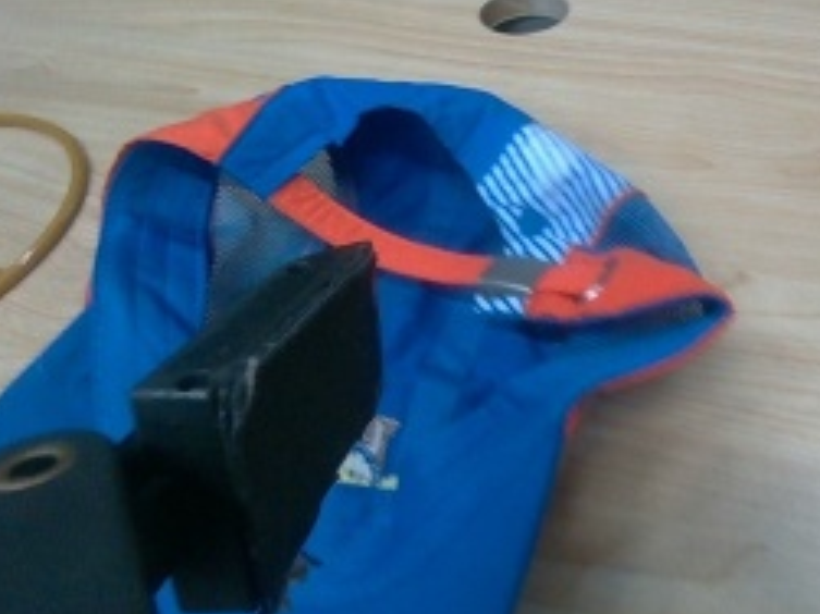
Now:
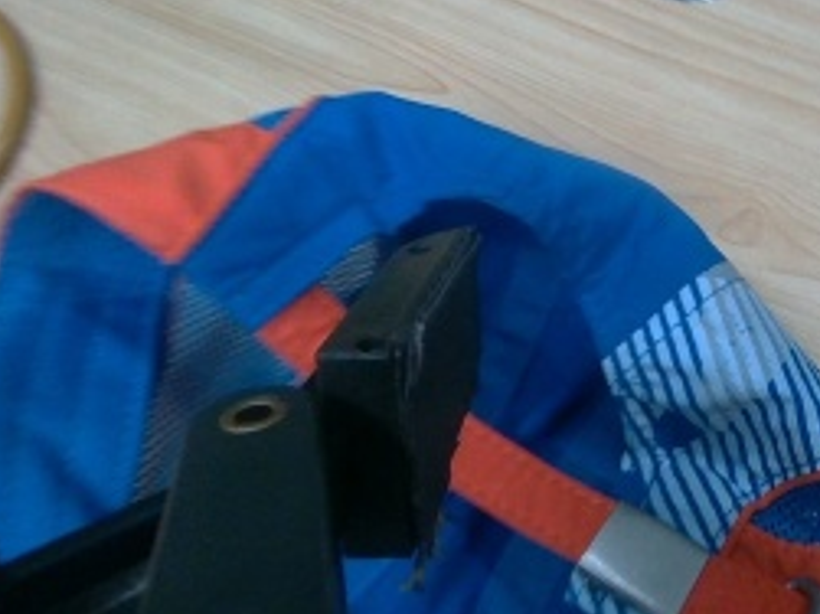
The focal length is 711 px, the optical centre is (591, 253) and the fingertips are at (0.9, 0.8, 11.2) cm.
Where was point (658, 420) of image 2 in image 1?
[518, 213]
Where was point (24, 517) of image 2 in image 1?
[147, 329]
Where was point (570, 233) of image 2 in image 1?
[445, 119]
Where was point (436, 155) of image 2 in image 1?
[361, 98]
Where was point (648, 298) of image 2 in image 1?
[497, 146]
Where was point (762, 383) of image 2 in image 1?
[568, 170]
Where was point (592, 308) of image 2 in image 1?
[467, 160]
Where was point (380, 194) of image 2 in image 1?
[330, 126]
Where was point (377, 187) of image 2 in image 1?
[327, 122]
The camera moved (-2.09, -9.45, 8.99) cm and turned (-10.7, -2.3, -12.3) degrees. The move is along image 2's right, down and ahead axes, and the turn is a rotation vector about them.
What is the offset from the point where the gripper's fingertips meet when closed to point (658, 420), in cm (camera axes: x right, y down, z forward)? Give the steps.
In image 1: (518, 213)
Lens distortion: small
Corrected for the turn = (518, 213) rotated by (10.7, 2.3, 12.3) degrees = (570, 66)
Shift in y = 66 − 420 = -354 px
Pixels from centre = 66 − 253 = -187 px
Depth = (focal length × move down − pixels from centre × move ahead) / shift = (711 × (-9.45) − (-187) × 8.99) / (-354) = (-6718.95 − (-1681.13)) / (-354) = -5037.82 / (-354) = 14.2 cm
Right of the camera = (x − centre x) × depth / focal length = (658 − 591) × 14.2 / 711 = 1.3 cm
Down from the camera = (y − centre y) × depth / focal length = (420 − 253) × 14.2 / 711 = 3.3 cm
Offset = (right, down, depth) − fingertips = (1.3, 3.3, 14.2) − (0.9, 0.8, 11.2) = (0.4, 2.5, 3.0) cm
Between the fingers? no
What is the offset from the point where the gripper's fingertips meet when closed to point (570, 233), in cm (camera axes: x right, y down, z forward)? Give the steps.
In image 1: (445, 119)
Lens distortion: small
Corrected for the turn = (445, 119) rotated by (10.7, 2.3, 12.3) degrees = (515, -50)
Shift in y = -50 − 233 = -283 px
Pixels from centre = -50 − 253 = -303 px
Depth = (focal length × move down − pixels from centre × move ahead) / shift = (711 × (-9.45) − (-303) × 8.99) / (-283) = (-6718.95 − (-2723.97)) / (-283) = -3994.98 / (-283) = 14.1 cm
Right of the camera = (x − centre x) × depth / focal length = (570 − 591) × 14.1 / 711 = -0.4 cm
Down from the camera = (y − centre y) × depth / focal length = (233 − 253) × 14.1 / 711 = -0.4 cm
Offset = (right, down, depth) − fingertips = (-0.4, -0.4, 14.1) − (0.9, 0.8, 11.2) = (-1.3, -1.2, 2.9) cm
Between the fingers? no
